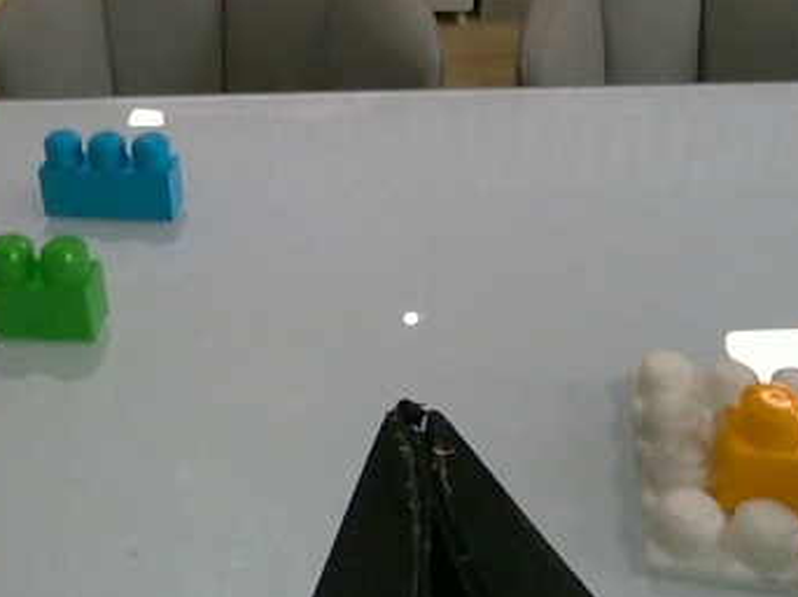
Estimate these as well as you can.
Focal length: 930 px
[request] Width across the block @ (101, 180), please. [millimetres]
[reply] Approx. 62 mm
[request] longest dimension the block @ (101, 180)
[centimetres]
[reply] Approx. 10.2 cm
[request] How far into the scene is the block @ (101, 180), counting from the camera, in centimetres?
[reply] Approx. 65.5 cm
